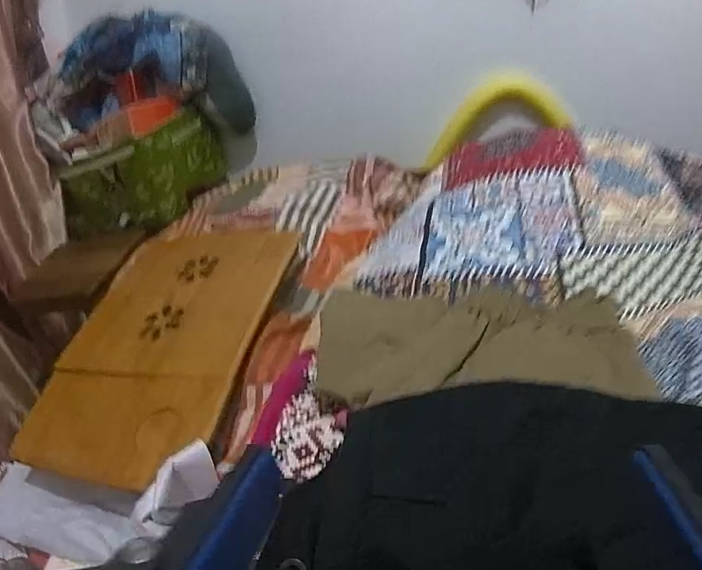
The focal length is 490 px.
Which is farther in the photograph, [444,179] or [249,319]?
[444,179]

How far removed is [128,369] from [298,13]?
127.1 centimetres

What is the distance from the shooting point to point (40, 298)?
0.986m

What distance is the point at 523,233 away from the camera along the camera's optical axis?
62.1 cm

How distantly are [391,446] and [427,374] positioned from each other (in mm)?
117

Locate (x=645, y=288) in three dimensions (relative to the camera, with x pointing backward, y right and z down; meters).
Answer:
(-0.509, 0.350, 0.000)

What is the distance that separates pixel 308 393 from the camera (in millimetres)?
473

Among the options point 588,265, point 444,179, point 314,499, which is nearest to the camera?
point 314,499

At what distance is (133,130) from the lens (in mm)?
1309

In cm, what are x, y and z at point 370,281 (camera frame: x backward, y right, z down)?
(-66.9, 2.7, -0.6)

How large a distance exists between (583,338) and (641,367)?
65 millimetres

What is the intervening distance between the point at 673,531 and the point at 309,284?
0.817m

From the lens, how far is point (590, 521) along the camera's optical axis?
9.75 inches

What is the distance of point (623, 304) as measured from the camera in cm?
50.8

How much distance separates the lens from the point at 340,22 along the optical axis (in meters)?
1.407

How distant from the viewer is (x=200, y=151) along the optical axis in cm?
157.9

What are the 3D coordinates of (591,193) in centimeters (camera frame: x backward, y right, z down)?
(-63.3, 33.9, -13.8)

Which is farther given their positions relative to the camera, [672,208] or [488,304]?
[672,208]

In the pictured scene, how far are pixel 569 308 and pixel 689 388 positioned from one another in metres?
0.156

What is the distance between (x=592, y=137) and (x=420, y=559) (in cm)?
75.8

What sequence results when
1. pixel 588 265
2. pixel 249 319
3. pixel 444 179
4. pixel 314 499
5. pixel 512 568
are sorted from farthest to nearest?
pixel 444 179 → pixel 249 319 → pixel 588 265 → pixel 314 499 → pixel 512 568

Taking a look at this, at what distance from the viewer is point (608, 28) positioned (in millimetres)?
1196

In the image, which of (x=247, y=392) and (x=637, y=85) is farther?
(x=637, y=85)
